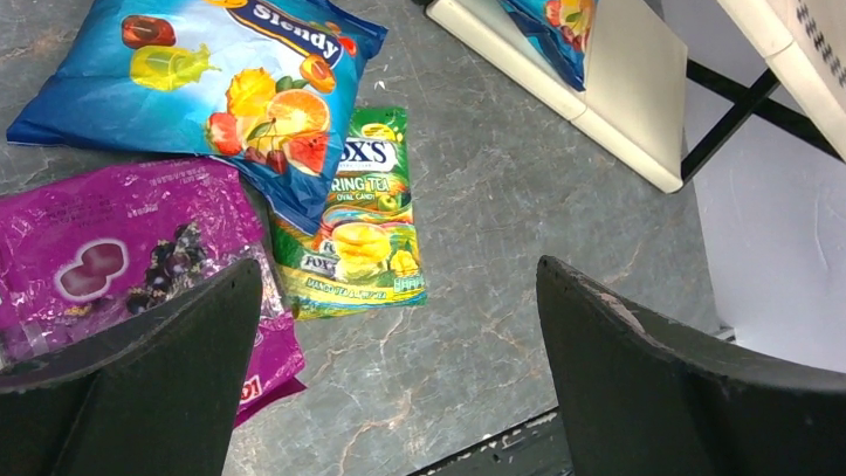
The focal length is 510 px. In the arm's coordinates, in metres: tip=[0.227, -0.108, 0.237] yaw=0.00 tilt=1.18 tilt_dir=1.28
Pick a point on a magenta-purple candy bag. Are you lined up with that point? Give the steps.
Magenta-purple candy bag: pixel (101, 242)
Going straight down, the gripper lands at: (199, 291)
Offset right in the image: about -0.064 m
Offset up in the image: about 0.022 m
Image right, in the arm's axes = (cos(yaw), sin(yaw)) = (cos(0.00), sin(0.00)) = (1.000, 0.000)
Image up, in the arm's axes = (-sin(yaw), cos(yaw)) = (0.000, 1.000)
Move = offset right * image right + offset up * image up = -0.064 * (1.000, 0.000) + 0.022 * (0.000, 1.000) = (-0.064, 0.022) m
New position = tip + move = (0.227, -0.108) + (-0.064, 0.022) = (0.163, -0.086) m
Distance to move = sqrt((-0.064)^2 + 0.022^2) = 0.068 m
Lined up (within 0.02 m)? 0.068 >= 0.02, so no
